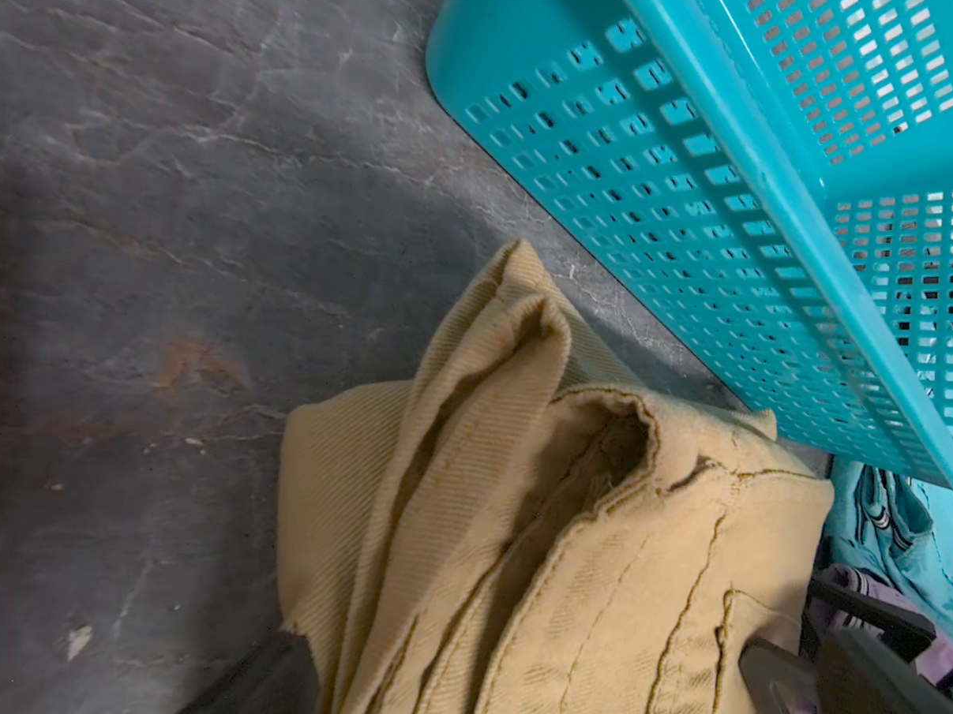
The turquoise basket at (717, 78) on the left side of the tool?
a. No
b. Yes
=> a
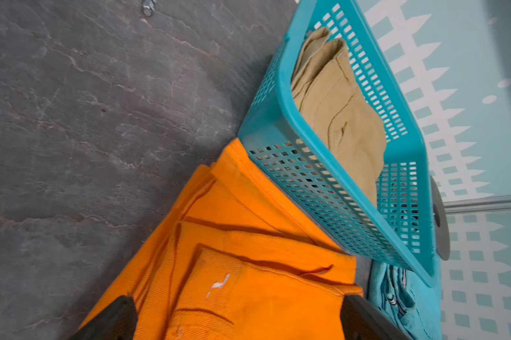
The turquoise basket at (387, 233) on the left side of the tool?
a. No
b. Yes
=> a
